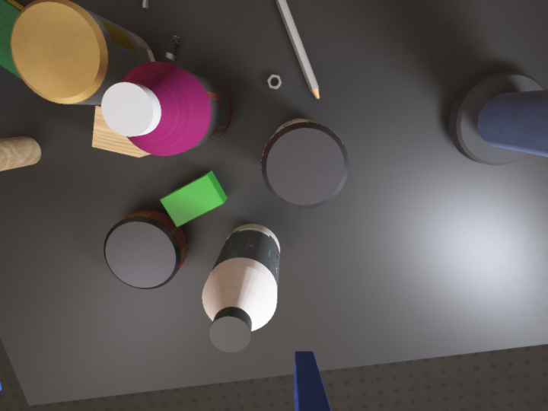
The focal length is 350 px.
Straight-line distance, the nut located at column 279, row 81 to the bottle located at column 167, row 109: 16 cm.
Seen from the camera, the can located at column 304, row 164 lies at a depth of 26 cm.
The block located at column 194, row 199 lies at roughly 37 cm from the camera.
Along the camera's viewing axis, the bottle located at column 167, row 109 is 22 cm out.
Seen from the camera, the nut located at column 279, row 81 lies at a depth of 36 cm.
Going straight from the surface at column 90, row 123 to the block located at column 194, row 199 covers 14 cm.
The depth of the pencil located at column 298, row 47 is 35 cm.
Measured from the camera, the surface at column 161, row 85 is 23 cm away.
